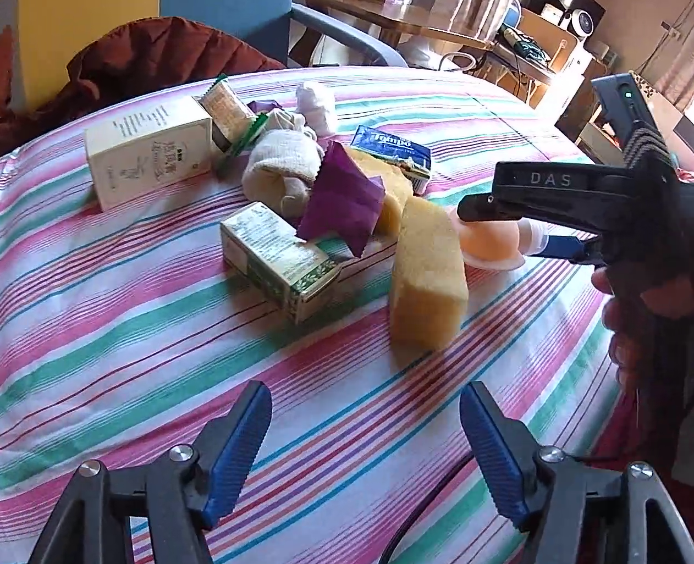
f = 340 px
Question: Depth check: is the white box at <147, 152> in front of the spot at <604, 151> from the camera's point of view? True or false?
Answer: True

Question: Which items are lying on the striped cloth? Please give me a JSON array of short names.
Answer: ["cream box", "small white and green box", "green-edged packet", "whitish cloth bundle", "purple wrapper", "blue packet", "yellow spongy blocks", "orange item with a white end"]

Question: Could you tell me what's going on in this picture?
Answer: A group of small household items, including boxes, wrappers and yellow spongy blocks, sits on a table covered with a striped cloth. Dark gripper jaws reach in from the bottom edge, and a hand at the right holds a black device. Behind the table are chairs and a cluttered room.

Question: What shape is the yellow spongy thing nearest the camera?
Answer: It is a rectangular block standing upright.

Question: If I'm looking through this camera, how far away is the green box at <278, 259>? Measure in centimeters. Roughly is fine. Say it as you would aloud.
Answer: Eighteen centimetres

